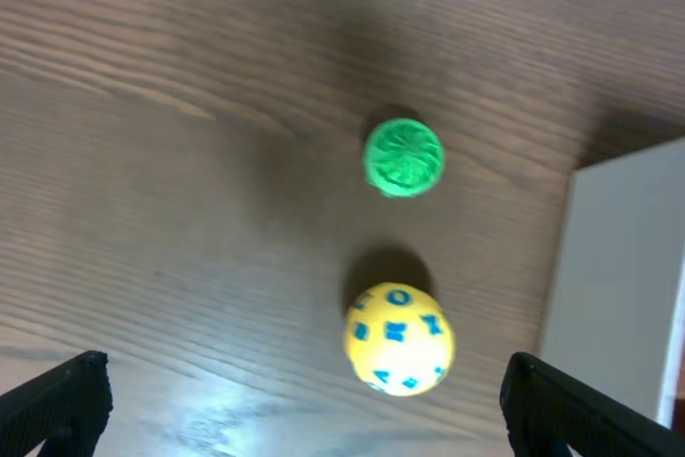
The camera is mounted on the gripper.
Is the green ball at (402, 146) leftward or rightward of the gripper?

Going by the photo, right.

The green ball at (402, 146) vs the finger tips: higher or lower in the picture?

The green ball at (402, 146) is higher in the picture.

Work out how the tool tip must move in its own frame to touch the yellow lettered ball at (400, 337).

It's 5.6 cm to the right, 8.1 cm down and 10.7 cm forward in the gripper's frame.

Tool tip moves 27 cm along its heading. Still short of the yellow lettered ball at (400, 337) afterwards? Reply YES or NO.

NO

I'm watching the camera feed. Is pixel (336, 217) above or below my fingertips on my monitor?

Pixel (336, 217) appears above the fingertips in the image.

